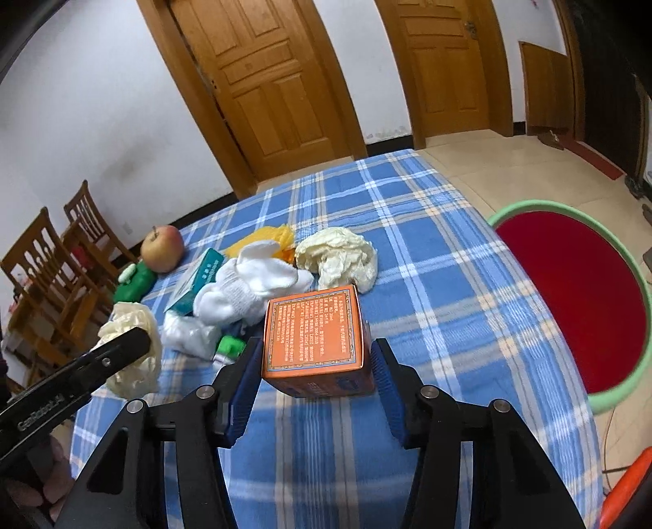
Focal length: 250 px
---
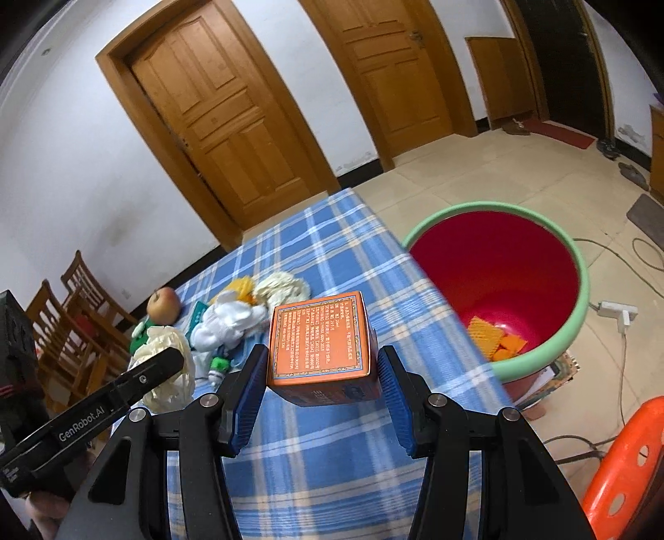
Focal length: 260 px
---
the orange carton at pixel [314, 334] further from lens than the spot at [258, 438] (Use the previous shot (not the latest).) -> No.
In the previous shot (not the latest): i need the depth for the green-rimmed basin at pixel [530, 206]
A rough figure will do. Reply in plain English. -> Maybe 8 in.
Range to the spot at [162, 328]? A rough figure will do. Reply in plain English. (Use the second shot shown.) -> Estimated at 7 in.
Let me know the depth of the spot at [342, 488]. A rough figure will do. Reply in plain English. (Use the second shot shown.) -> 5 in.
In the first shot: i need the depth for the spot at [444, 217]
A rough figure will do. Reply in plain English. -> Depth: 9 in.
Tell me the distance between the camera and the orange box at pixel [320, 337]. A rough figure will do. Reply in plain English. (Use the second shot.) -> 4 in or so.
